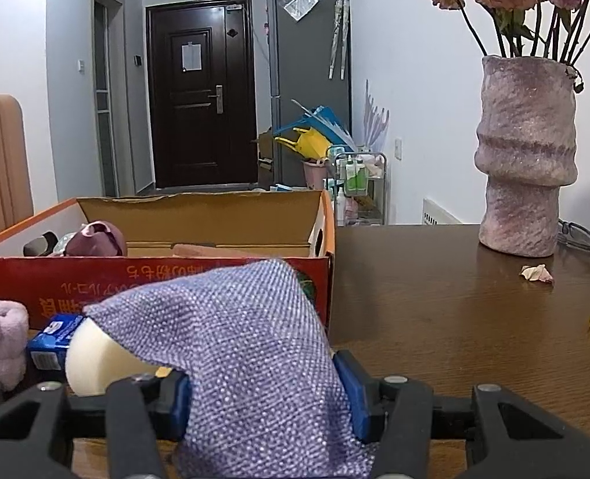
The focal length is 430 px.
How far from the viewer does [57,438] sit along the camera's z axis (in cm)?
6.6

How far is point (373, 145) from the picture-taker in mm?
2288

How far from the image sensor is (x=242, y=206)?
514mm

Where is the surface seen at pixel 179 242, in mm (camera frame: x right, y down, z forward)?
(-144, 3, 530)

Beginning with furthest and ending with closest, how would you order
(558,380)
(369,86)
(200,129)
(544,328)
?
(200,129)
(369,86)
(544,328)
(558,380)

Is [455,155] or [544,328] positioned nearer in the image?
[544,328]

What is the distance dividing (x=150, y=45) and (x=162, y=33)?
0.188 meters

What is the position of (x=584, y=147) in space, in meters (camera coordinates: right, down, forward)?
(0.489, -0.158, 0.598)

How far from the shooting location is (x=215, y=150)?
468.9 centimetres

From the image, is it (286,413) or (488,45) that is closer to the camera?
(286,413)

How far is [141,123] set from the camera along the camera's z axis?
432.8cm

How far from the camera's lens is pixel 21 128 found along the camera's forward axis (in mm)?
535

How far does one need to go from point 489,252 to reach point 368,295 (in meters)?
0.205

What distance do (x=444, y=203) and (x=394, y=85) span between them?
2.494 ft

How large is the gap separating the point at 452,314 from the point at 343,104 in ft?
9.149

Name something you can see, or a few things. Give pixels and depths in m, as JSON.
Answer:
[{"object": "purple woven cloth", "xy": [252, 350], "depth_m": 0.114}]

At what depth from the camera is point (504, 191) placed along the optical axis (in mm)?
484

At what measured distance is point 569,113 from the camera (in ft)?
1.377
